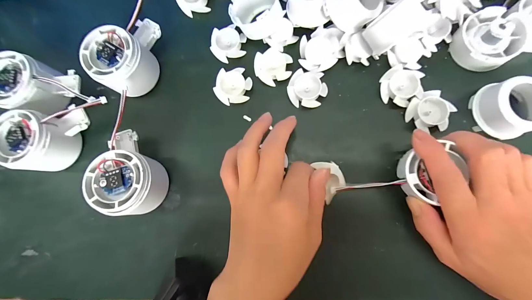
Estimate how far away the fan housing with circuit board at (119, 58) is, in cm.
26.3
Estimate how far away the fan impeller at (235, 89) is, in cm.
26.7
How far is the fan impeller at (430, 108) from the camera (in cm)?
23.8
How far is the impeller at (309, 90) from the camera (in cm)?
25.6
